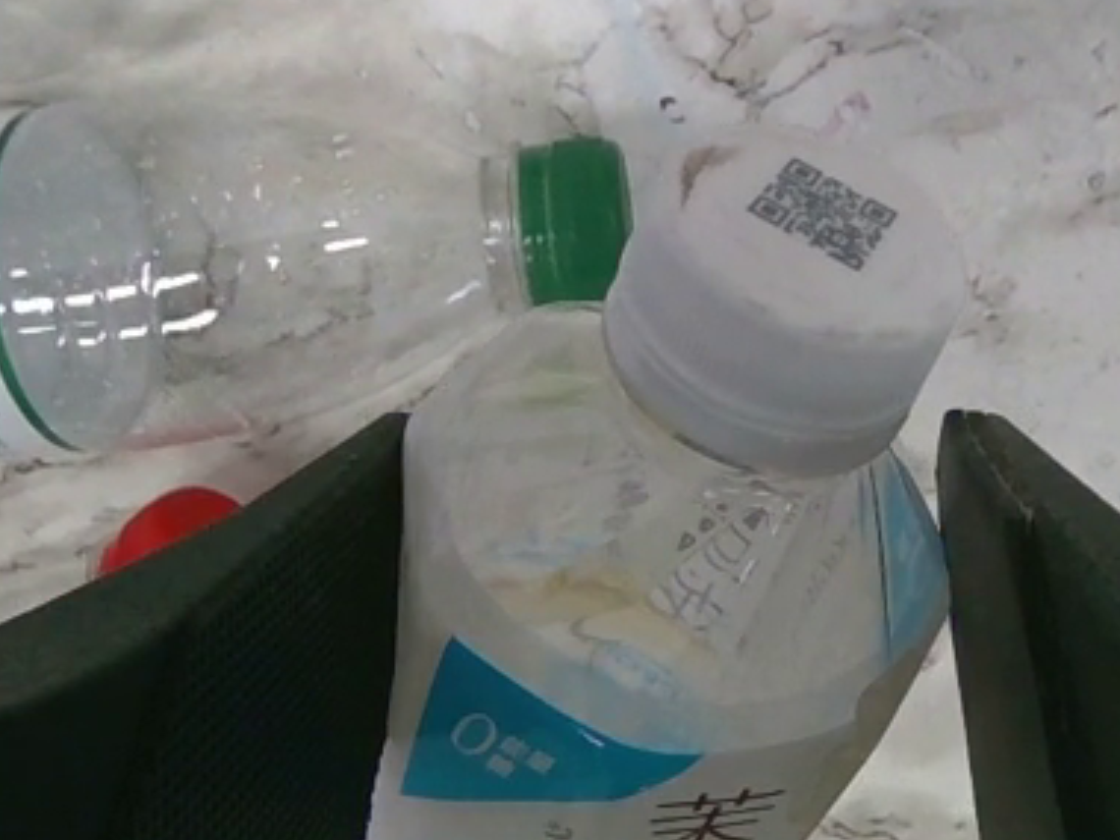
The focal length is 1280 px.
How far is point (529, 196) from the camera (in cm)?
22.1
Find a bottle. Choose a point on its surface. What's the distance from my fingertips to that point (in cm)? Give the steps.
Where the fingertips would meet: at (682, 441), depth ≈ 14.9 cm
Bottle: at (676, 590), depth ≈ 11.4 cm
Ahead = object depth - fingertip depth = 11.4 - 14.9 = -3.5 cm
Right of the fingertips ≈ 0.1 cm
Down from the fingertips ≈ 0.9 cm
Total distance = √(ahead² + right² + down²) = √((-3.5)² + 0.1² + 0.9²) = 3.6 cm
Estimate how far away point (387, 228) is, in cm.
26.4
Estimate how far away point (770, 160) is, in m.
0.114
